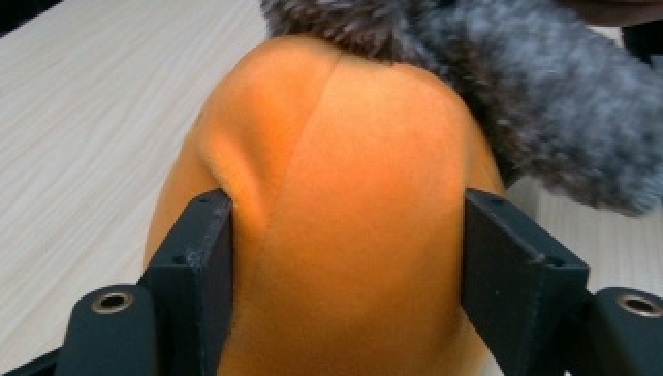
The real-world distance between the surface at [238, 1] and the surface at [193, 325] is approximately 47 cm.
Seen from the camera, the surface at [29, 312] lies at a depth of 22 cm.
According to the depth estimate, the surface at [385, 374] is 9 cm from the camera.
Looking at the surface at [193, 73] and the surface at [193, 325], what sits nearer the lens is the surface at [193, 325].
